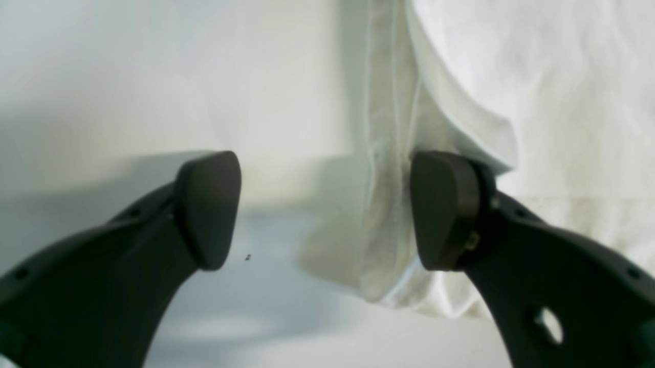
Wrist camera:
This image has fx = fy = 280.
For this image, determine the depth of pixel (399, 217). ~11.9 cm
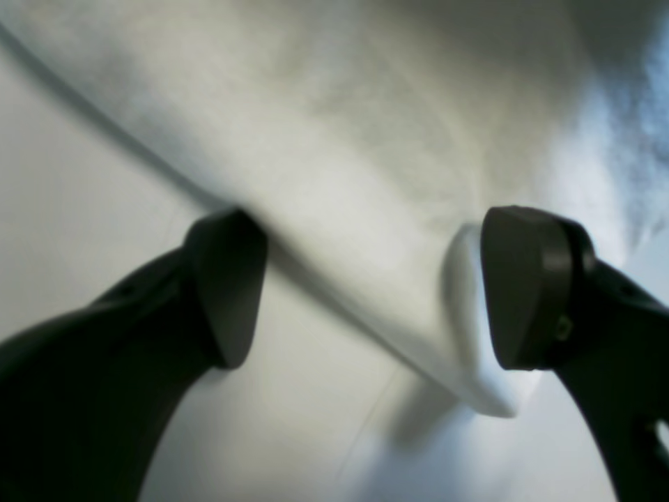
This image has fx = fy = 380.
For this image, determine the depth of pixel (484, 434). ~12.5 cm
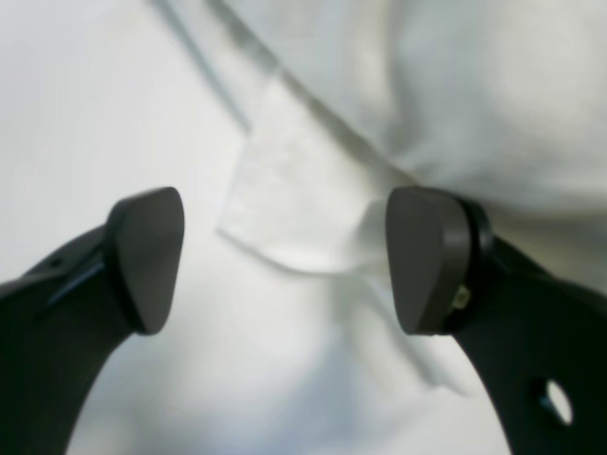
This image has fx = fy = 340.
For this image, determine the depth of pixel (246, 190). ~14.2 cm
